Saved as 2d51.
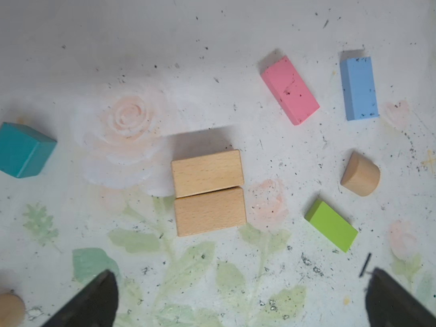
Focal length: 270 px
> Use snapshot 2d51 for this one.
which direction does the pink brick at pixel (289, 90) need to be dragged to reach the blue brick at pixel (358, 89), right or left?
right
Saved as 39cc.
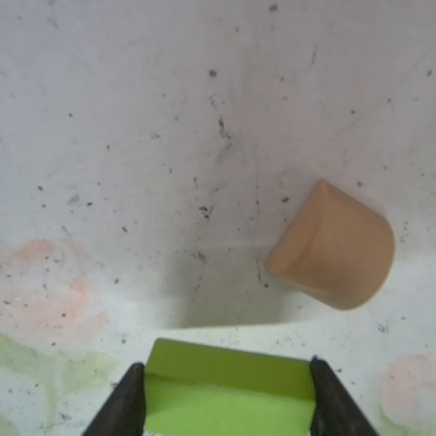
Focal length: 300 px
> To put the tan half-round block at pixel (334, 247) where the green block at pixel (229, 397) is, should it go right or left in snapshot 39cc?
left
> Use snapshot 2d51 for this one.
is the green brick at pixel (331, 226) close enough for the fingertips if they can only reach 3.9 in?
no
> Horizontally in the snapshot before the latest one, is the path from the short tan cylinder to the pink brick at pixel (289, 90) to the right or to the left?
left
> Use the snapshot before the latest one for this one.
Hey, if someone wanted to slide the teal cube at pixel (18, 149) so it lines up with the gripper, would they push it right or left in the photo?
right
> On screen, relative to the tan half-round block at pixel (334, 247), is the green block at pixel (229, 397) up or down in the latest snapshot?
down
